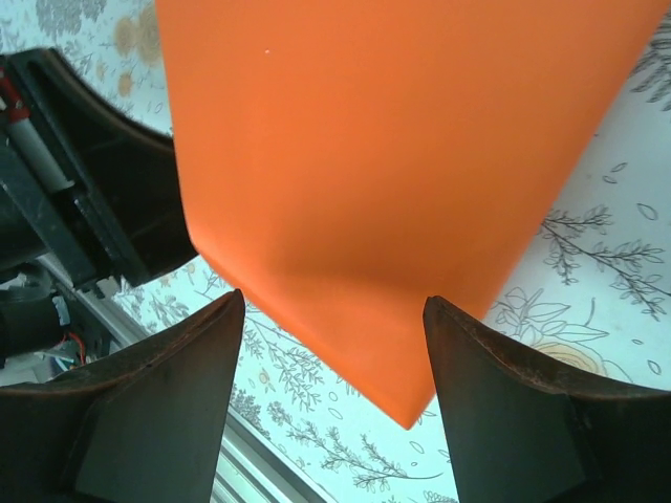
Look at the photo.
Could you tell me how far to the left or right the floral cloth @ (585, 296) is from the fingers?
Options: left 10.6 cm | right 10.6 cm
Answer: right 10.6 cm
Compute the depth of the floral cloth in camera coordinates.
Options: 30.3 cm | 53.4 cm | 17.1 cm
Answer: 17.1 cm
